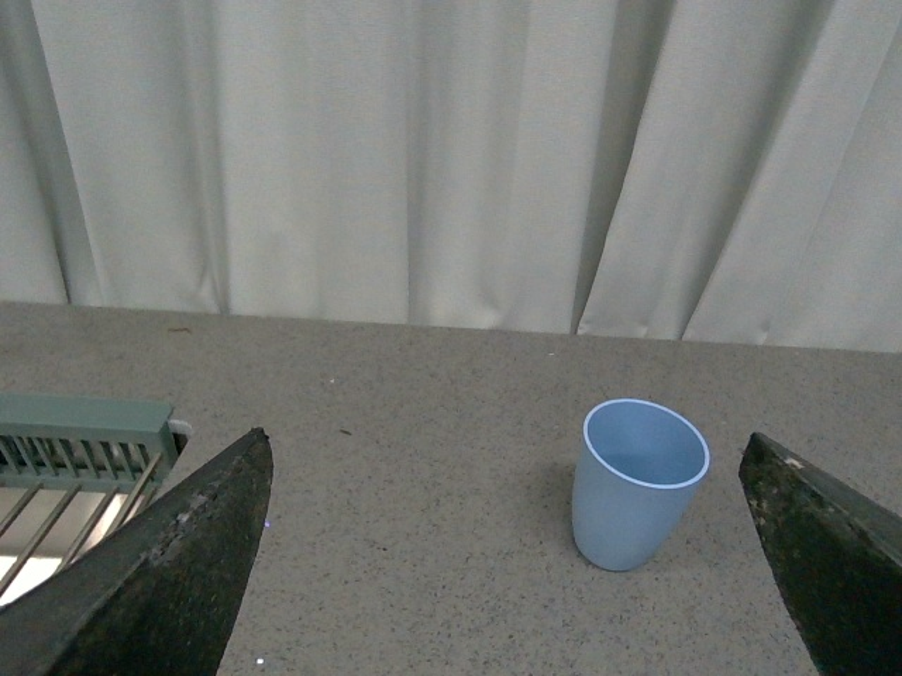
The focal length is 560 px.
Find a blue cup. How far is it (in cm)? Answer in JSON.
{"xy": [636, 483], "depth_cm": 32.7}
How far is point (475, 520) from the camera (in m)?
0.426
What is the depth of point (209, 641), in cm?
8.0
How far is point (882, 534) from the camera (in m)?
0.072
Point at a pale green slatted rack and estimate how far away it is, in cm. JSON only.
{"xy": [79, 441], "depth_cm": 47.4}
